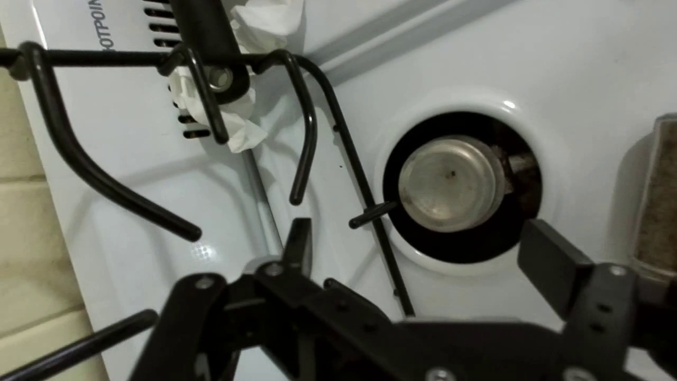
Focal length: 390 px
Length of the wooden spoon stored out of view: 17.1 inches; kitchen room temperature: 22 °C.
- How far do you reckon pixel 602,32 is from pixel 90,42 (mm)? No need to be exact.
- about 292 millimetres
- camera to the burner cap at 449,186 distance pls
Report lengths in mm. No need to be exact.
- about 244 millimetres
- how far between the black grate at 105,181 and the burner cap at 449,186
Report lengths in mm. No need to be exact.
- about 186 millimetres
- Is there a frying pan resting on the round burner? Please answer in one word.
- No
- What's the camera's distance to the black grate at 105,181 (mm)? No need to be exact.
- about 133 millimetres
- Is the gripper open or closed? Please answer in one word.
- Open
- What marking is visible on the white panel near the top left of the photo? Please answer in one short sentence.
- Dark capital lettering, partly hidden, is printed on the white panel.
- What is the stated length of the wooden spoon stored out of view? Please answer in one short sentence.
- The stated length of the wooden spoon is 17.1 inches.
